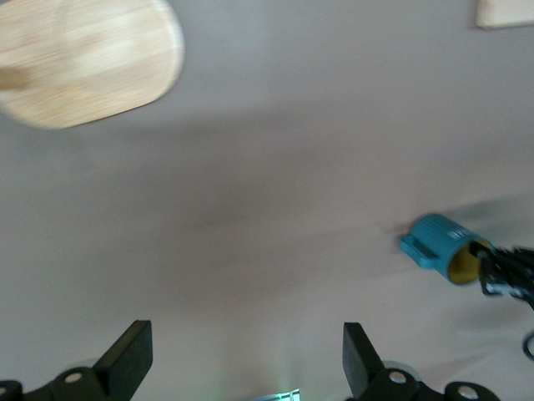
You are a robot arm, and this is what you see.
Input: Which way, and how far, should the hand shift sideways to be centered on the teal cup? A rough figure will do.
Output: right: 258 millimeters
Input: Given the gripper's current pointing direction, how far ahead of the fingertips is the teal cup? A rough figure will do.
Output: 312 millimeters
